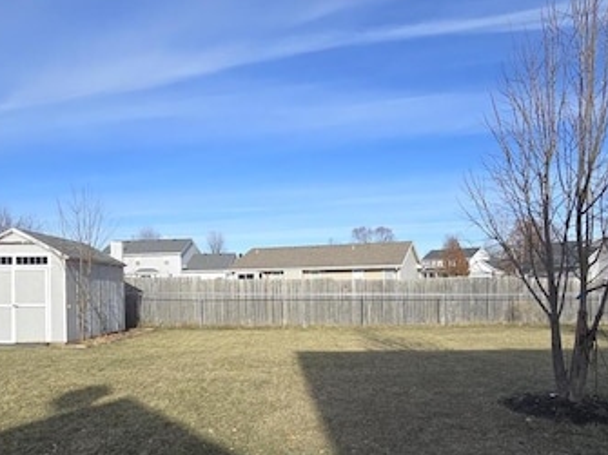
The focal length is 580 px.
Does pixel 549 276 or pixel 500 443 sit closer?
pixel 500 443

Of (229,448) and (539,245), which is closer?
(229,448)

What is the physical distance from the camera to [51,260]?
14.5 metres

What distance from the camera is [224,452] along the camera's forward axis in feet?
16.0

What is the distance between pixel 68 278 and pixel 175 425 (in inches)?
390

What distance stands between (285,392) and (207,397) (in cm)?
102

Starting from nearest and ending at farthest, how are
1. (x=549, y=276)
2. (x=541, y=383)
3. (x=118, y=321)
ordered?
1. (x=549, y=276)
2. (x=541, y=383)
3. (x=118, y=321)

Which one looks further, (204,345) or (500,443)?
(204,345)

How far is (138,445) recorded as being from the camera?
16.8ft

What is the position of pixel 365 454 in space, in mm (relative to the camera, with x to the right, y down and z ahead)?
(523, 1931, 4700)

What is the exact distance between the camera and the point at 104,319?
16.5m

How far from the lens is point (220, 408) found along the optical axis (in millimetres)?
6486

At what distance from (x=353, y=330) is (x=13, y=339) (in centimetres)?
934

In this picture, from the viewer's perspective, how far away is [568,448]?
470 cm

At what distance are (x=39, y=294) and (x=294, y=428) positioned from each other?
10.9 meters

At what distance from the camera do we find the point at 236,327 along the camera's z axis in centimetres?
1940

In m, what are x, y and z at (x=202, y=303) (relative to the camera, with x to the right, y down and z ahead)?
(-3.46, 2.67, 19.73)

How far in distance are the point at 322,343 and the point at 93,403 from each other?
7.68 meters

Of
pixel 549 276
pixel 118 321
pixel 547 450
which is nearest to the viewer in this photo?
pixel 547 450

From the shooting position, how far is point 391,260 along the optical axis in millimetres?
38159

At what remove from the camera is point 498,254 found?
2564 cm

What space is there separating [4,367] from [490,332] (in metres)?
12.7

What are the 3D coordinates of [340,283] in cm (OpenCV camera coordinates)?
(125, 200, 1977)
